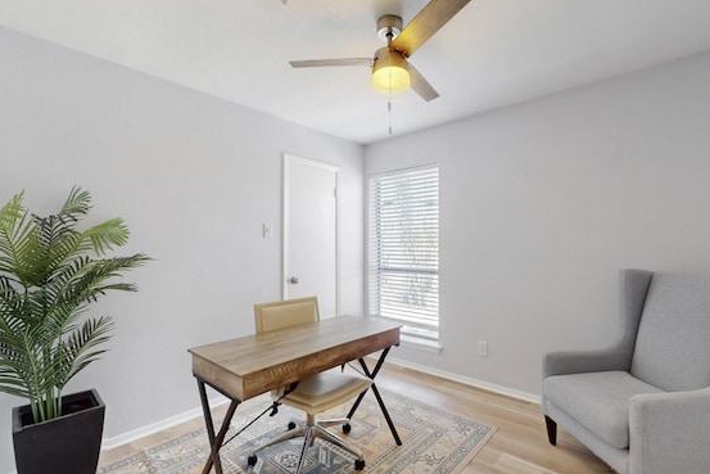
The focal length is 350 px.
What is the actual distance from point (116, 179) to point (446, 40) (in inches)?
87.9

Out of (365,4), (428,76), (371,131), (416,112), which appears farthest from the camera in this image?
(371,131)

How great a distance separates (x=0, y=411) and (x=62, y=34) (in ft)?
6.82

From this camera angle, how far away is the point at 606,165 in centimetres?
239

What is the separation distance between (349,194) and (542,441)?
2.82 m

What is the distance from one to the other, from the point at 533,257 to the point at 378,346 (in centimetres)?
154

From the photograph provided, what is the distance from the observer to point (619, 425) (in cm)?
148

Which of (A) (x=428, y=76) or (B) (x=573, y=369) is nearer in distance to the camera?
(B) (x=573, y=369)

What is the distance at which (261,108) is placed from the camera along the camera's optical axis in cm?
307

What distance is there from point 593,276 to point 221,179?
293 centimetres

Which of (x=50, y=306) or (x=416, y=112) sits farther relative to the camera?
(x=416, y=112)

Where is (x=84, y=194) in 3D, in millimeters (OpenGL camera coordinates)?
(-1546, 240, -2103)

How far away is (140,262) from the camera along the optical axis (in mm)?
2419

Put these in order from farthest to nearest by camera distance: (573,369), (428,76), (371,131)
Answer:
1. (371,131)
2. (428,76)
3. (573,369)

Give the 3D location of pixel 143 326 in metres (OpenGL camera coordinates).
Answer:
(-1.42, -0.61, -2.42)

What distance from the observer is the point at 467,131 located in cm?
316

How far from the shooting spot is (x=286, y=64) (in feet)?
7.65

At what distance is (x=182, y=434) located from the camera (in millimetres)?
2377

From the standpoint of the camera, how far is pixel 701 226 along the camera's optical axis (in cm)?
202

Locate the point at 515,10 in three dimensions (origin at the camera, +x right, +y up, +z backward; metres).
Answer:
(0.81, 1.14, -1.74)

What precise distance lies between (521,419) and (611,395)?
843 mm

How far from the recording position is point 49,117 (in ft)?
7.04

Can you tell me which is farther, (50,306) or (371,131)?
(371,131)
